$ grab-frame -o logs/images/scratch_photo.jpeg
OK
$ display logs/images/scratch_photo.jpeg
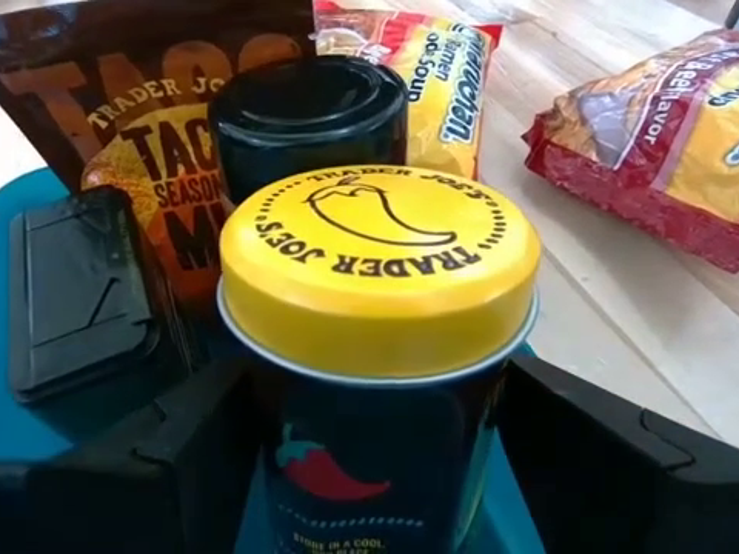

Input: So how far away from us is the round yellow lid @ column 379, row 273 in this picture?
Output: 6.7 centimetres.
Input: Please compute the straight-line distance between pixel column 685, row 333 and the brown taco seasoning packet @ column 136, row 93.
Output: 20.3 centimetres.
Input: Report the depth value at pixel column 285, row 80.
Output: 11.3 centimetres.
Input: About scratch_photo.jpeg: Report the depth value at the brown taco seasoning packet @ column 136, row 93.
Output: 11.5 centimetres.
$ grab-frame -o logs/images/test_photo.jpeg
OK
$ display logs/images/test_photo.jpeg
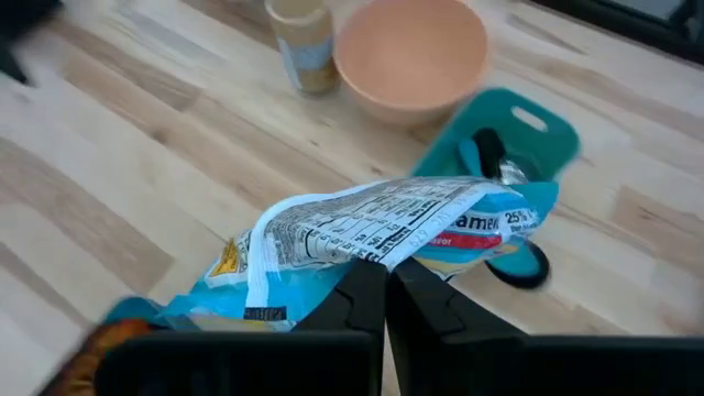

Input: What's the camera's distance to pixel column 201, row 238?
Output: 36.4 centimetres.
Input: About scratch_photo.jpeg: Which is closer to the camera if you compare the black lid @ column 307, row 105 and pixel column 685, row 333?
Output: The black lid @ column 307, row 105.
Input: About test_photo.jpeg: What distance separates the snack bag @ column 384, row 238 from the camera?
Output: 10.3 centimetres.
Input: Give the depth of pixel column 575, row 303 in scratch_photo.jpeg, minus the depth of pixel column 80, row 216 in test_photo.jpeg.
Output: -17.9 centimetres.
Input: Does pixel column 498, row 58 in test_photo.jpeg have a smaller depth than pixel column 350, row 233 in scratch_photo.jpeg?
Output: No.
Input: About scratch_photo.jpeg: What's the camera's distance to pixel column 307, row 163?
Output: 10.0 centimetres.
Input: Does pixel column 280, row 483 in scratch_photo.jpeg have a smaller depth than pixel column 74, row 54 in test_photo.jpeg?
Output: Yes.
